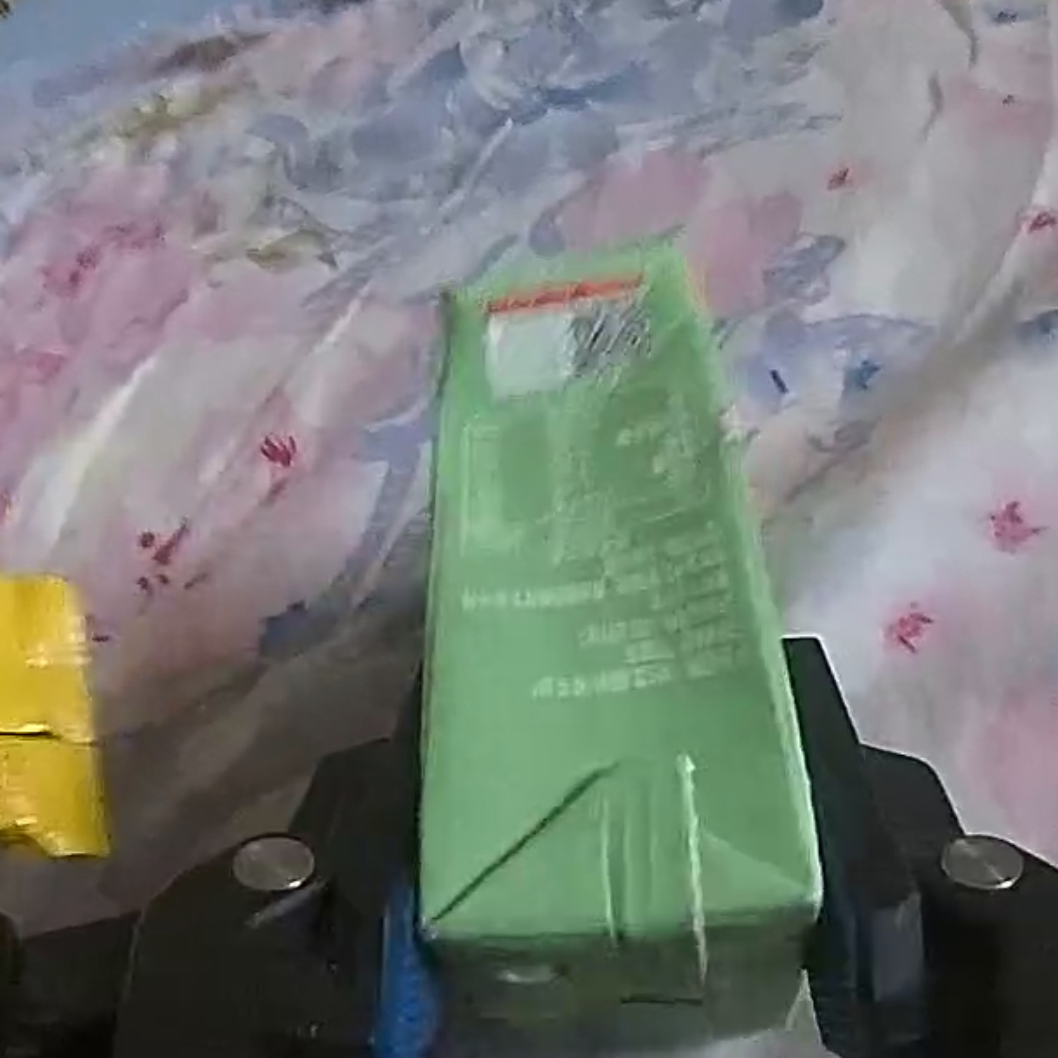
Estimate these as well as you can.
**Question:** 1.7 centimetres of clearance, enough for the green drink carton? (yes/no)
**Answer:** No

